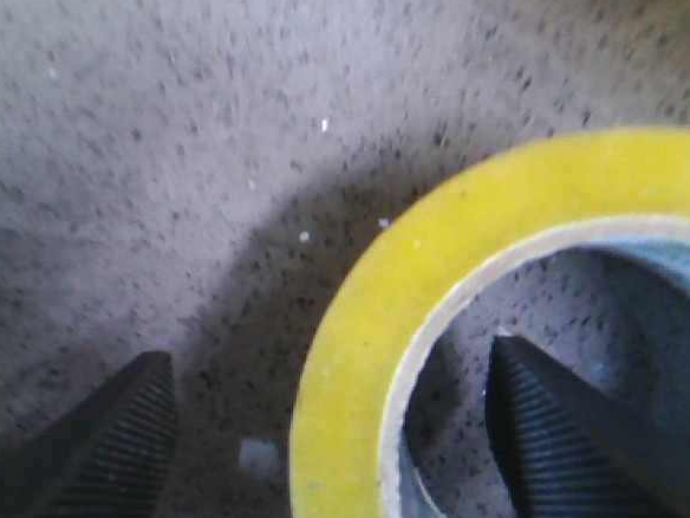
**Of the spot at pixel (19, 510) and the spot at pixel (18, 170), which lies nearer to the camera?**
the spot at pixel (19, 510)

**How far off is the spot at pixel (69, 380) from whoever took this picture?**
around 16.4 cm

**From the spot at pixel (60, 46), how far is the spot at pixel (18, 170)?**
around 3.9 cm

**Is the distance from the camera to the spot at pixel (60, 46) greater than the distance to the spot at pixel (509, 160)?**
yes

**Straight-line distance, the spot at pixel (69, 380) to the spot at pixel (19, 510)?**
around 10.7 cm

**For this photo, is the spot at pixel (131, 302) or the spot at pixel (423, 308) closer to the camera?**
the spot at pixel (423, 308)

